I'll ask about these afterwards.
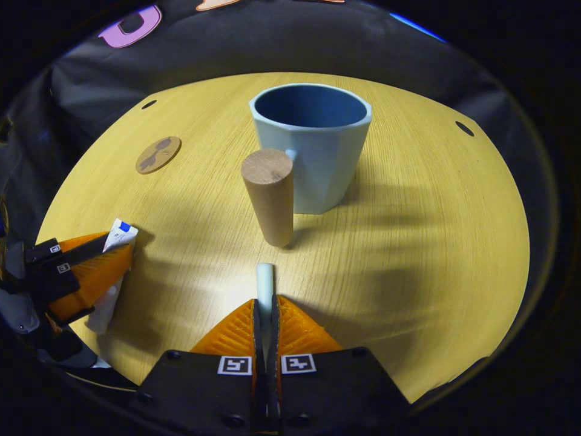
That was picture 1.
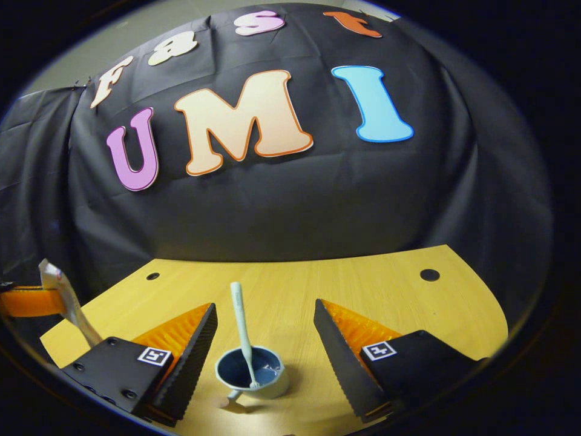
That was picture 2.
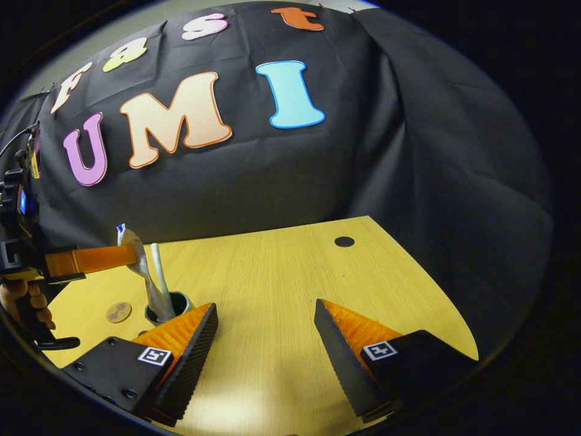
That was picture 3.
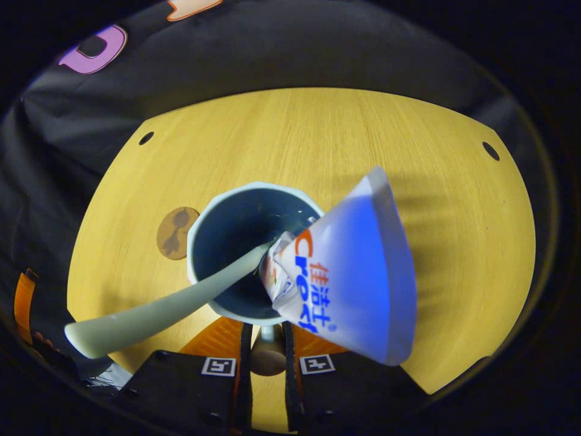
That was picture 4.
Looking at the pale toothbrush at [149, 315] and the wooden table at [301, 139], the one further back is the wooden table.
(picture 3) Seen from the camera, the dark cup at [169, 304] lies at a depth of 20.8 cm.
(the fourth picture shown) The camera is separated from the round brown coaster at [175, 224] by 23.9 cm.
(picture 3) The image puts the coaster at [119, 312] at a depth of 26.2 cm.
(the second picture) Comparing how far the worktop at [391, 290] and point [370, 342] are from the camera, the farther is the worktop at [391, 290].
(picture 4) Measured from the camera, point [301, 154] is 26.0 cm away.
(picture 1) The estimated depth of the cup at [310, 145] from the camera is 9.3 cm.
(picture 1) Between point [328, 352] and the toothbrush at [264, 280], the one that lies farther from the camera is the toothbrush at [264, 280].
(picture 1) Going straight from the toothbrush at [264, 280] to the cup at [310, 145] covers 10.8 cm.
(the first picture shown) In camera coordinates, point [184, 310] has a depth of 13.1 cm.
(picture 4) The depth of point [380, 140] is 25.1 cm.
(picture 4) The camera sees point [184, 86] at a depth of 32.2 cm.
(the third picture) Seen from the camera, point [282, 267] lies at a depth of 42.6 cm.
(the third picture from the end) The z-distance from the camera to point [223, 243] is 58.4 cm.
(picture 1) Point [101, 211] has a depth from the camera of 18.7 cm.
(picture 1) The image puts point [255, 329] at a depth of 9.2 cm.
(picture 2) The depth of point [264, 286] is 45.5 cm.
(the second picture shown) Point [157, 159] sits 46.7 cm from the camera.
